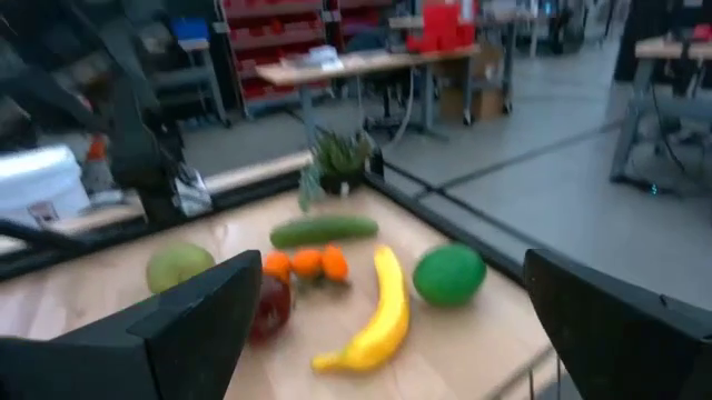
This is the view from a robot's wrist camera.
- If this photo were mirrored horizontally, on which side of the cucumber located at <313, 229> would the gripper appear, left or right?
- left
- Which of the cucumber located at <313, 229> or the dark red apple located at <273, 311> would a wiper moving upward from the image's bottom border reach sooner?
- the dark red apple
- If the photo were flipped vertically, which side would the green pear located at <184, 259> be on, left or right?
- left
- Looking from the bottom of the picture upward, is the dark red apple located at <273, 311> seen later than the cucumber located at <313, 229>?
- no
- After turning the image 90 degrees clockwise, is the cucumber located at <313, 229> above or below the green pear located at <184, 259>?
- below
